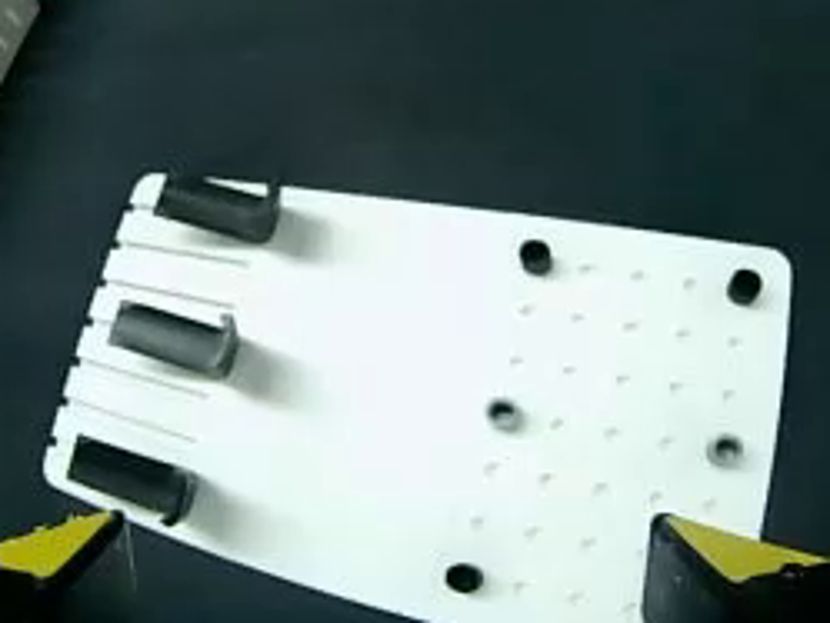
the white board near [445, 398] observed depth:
25.7 cm.
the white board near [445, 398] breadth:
16.0 cm.
